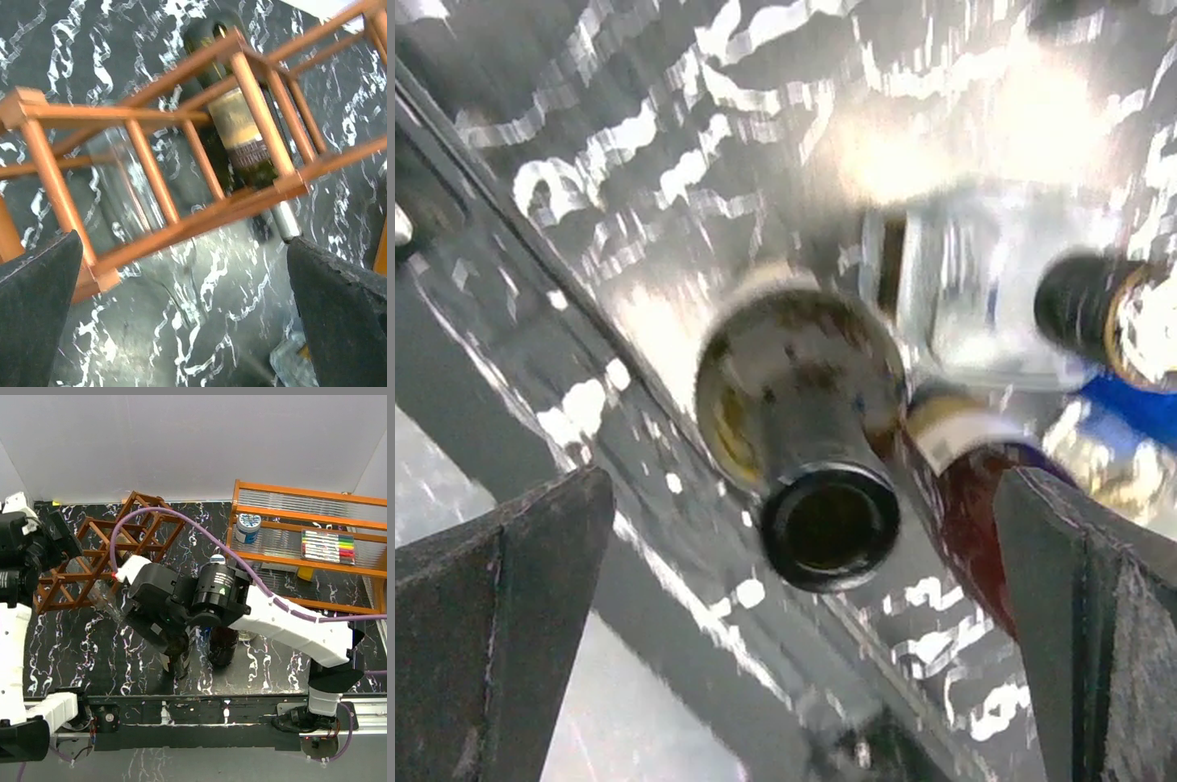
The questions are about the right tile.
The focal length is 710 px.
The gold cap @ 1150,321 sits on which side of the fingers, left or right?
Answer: right
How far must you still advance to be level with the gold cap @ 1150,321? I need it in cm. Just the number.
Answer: 3
